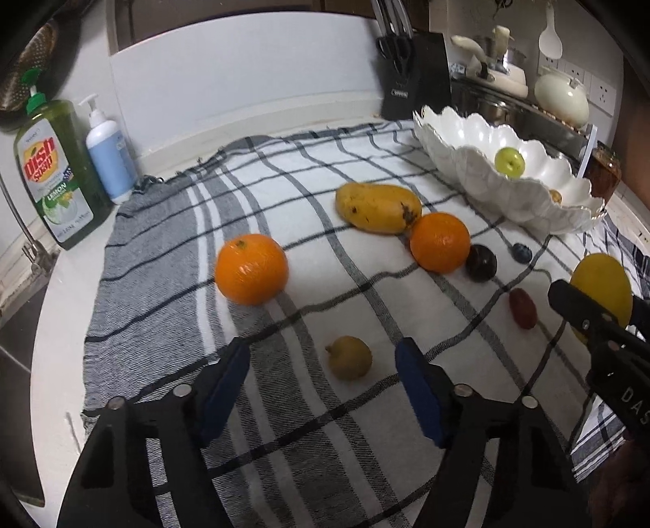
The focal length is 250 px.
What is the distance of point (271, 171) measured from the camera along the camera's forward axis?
11.28 inches

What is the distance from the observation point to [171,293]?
0.549 ft

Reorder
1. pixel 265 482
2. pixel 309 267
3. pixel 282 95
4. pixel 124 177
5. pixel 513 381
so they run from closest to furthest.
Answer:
pixel 265 482, pixel 513 381, pixel 309 267, pixel 124 177, pixel 282 95

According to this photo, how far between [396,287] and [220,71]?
1.403 feet

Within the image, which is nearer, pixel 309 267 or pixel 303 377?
pixel 303 377

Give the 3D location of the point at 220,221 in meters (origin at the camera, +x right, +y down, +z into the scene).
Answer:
(-0.098, -0.053, 0.223)

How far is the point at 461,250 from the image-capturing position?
0.503 feet

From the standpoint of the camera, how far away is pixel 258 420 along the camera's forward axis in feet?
0.363

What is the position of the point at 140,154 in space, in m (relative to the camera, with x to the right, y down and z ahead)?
(-0.309, -0.207, 0.304)

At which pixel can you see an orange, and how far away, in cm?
(251, 269), 13.9 cm

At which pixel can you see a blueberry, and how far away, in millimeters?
[523, 252], 168 millimeters

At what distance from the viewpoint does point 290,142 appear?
1.118 feet

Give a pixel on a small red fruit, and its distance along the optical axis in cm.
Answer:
(523, 307), 13.0 cm

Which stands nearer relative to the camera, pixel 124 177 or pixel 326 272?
pixel 326 272

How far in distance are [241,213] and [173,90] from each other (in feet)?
0.956

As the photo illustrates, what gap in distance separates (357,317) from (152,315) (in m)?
0.148

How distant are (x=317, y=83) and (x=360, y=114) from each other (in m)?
0.122

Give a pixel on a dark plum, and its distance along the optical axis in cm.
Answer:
(480, 263), 15.3 cm

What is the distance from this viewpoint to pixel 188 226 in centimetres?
22.2

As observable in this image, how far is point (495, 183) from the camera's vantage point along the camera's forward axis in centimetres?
17.2

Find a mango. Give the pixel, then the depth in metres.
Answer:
(377,207), 0.176 metres

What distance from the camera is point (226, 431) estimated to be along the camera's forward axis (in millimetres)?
106

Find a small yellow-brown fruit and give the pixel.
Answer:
(348, 356)
